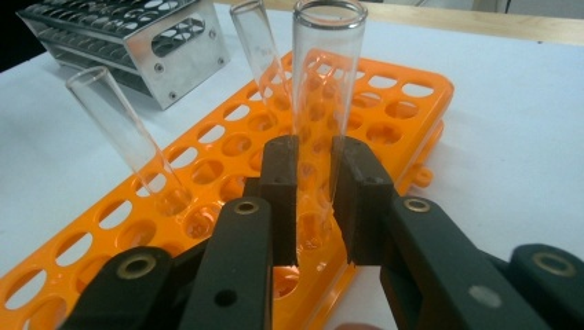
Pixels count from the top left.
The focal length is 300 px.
Judged by distance to the camera, the orange rack at (x=402, y=96) versus the tube at (x=91, y=85) is farther.
Horizontal move in the image needed to bring the orange rack at (x=402, y=96) to the tube at (x=91, y=85): left.
